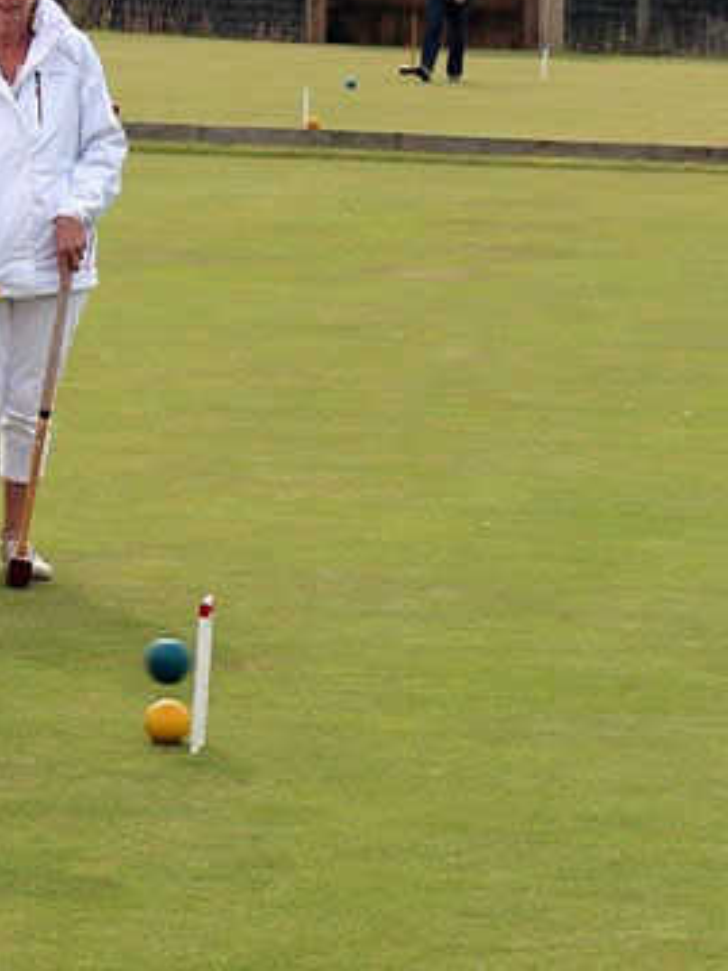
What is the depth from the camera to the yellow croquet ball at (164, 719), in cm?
868.6
